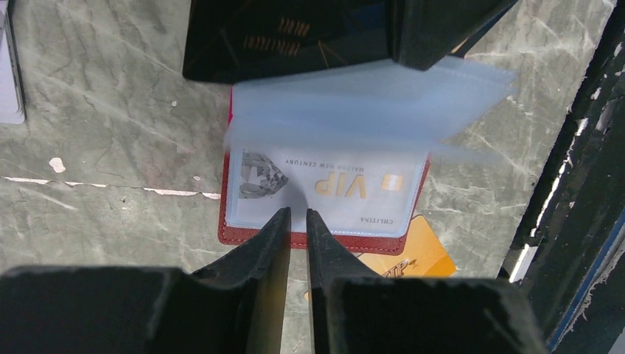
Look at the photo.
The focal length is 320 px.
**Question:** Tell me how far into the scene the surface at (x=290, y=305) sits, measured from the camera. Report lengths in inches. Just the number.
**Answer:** 7.6

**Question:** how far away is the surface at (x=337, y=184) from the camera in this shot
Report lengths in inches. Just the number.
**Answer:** 6.1

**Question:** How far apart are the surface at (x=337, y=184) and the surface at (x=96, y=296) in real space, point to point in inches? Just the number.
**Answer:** 5.1

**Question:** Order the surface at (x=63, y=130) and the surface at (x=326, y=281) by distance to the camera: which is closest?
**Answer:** surface at (x=326, y=281)

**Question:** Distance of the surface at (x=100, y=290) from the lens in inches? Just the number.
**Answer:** 1.3

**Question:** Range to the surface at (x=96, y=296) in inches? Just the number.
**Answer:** 1.3

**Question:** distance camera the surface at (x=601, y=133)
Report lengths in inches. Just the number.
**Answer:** 7.2

